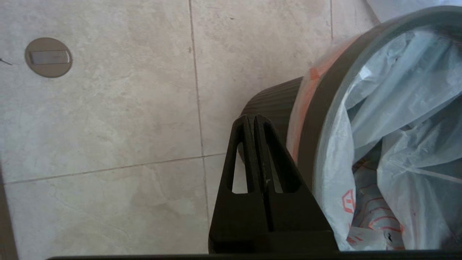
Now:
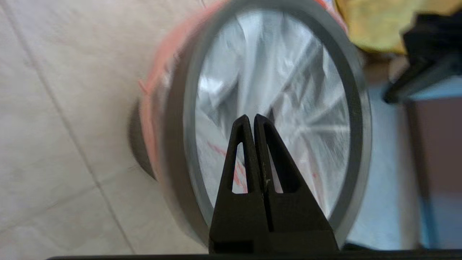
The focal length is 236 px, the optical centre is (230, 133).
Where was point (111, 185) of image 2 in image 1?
[212, 160]
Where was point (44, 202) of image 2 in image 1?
[165, 155]
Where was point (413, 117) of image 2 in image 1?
out of view
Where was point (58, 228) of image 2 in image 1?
[167, 179]
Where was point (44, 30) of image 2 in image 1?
[207, 28]
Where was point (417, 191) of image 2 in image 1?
out of view
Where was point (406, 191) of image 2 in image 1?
out of view
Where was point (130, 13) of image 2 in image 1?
[270, 26]
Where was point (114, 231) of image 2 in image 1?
[201, 199]
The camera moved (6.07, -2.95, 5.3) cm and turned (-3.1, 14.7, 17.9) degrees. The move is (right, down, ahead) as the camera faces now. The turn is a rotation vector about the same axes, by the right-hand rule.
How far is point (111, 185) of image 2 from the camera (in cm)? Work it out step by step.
In image 1: (212, 160)
Lens distortion: small
With the camera's turn undone = (212, 160) rotated by (3.1, -14.7, -17.9) degrees = (158, 162)
Parallax in x = 158 - 111 = 47 px
Pixels from centre = 158 - 230 = -72 px
Depth = (focal length * move right - pixels from centre * move ahead) / parallax = (236 * 6.07 - (-72) * 5.3) / 47 = (1432.52 - (-381.6)) / 47 = 1814.12 / 47 = 38.6 cm
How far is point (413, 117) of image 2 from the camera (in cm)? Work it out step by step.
In image 1: out of view, so can't triangulate
Estimated depth: about 104.2 cm
